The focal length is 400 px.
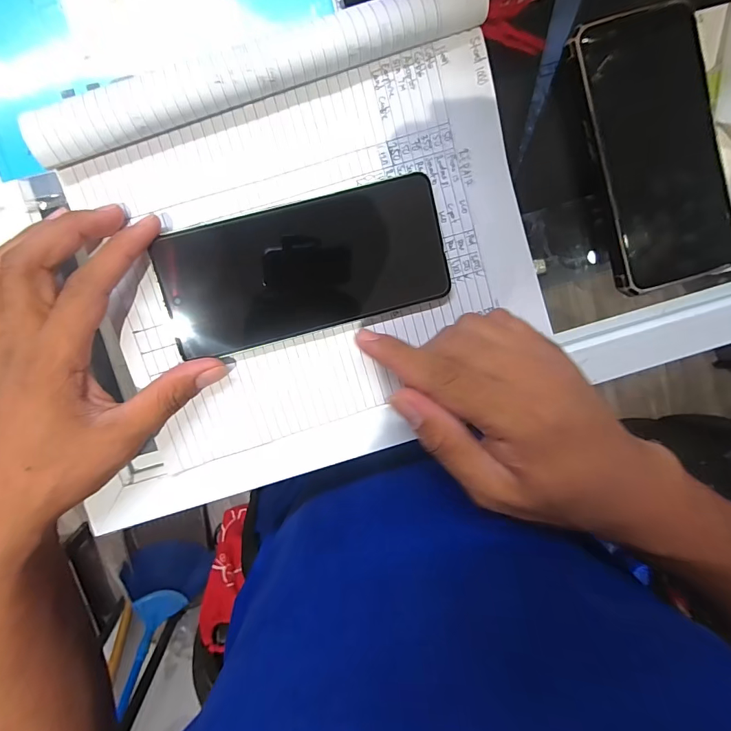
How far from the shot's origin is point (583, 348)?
279 millimetres

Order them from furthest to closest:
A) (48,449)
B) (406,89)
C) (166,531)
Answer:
(166,531), (406,89), (48,449)

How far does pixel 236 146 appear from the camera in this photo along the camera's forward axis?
209mm

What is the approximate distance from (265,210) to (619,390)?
1.557 m

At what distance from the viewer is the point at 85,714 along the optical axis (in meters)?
0.262

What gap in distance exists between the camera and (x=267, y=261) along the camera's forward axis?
45.2cm

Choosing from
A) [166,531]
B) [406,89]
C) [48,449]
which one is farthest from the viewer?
[166,531]

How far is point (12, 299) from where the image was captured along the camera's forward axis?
17.8 centimetres

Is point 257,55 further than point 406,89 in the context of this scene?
No

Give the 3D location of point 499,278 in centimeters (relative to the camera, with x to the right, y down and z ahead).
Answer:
(8.2, -5.5, 25.3)

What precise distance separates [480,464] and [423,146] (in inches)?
7.07

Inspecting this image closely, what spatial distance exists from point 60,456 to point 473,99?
0.293 metres

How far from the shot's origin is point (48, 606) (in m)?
0.229

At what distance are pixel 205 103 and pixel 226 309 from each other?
284mm

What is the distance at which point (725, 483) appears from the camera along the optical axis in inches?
46.30

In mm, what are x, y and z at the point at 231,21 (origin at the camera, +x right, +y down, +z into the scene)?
(-77, -199, 205)

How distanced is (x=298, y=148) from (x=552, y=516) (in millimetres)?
233

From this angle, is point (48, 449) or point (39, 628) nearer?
point (48, 449)

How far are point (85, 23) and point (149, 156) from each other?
0.276 ft

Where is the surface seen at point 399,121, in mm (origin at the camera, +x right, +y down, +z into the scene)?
(20, -143, 222)

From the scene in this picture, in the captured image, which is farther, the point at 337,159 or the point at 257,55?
the point at 337,159

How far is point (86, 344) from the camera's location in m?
0.189

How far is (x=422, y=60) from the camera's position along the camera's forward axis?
0.704 feet
